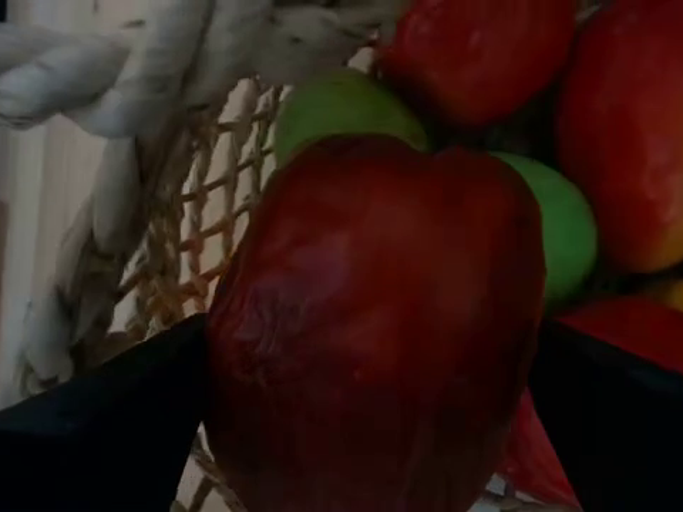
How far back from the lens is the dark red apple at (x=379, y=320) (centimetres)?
8 centimetres.
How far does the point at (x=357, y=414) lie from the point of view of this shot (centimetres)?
8 centimetres.
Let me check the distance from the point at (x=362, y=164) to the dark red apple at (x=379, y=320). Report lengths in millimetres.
29 millimetres.
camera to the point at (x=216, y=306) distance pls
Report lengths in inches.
4 inches.
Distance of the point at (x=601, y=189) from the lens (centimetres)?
20 centimetres.
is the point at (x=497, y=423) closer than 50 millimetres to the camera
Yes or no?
No.
